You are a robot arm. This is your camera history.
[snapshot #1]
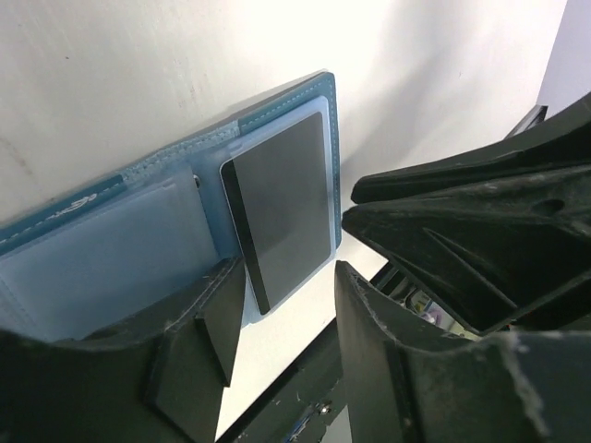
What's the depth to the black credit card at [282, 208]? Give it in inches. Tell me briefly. Roughly 6.3 in.
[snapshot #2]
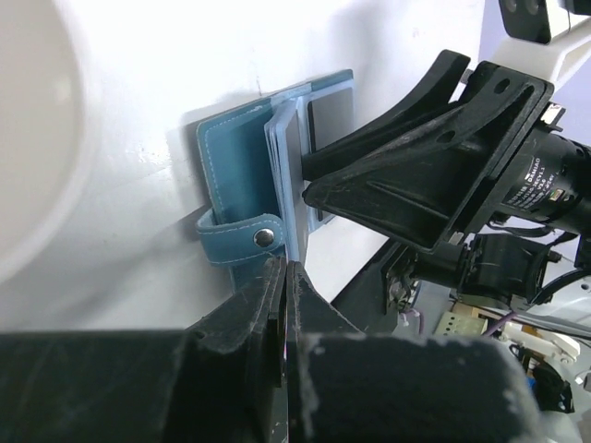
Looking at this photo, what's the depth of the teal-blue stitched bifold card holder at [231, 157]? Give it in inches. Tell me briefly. Its depth is about 7.2 in.
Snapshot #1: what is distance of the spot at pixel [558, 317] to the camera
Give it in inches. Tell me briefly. It's about 5.8 in away.
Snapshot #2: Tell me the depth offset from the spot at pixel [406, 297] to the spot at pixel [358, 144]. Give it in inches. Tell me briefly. Just about -9.7 in.
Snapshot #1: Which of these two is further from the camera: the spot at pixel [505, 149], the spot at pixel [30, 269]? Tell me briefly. It would be the spot at pixel [505, 149].
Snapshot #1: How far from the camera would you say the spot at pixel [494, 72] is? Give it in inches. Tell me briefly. Depth: 12.1 in.
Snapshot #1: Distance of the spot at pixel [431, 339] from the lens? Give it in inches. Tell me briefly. It's 2.8 in away.
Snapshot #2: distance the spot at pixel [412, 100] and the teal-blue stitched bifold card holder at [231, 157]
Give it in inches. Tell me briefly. My estimate is 4.8 in.
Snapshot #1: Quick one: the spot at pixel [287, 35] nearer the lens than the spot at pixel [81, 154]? nope
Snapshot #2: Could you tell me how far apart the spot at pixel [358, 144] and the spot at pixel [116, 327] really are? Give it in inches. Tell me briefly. 6.6 in
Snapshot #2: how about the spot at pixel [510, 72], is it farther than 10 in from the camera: nope
